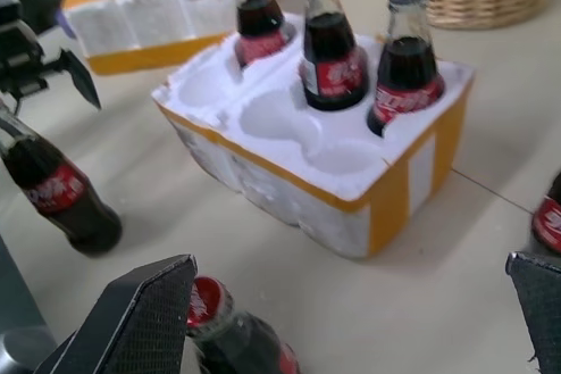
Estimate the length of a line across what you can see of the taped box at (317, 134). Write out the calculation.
Real size ≈ 28.6 cm
Opposite edges: (160, 86), (447, 174)
Size in pixels = √((447 − 160)² + (174 − 86)²) = 300 px
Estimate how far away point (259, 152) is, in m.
0.364
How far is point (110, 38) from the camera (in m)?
0.623
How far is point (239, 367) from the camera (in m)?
0.231
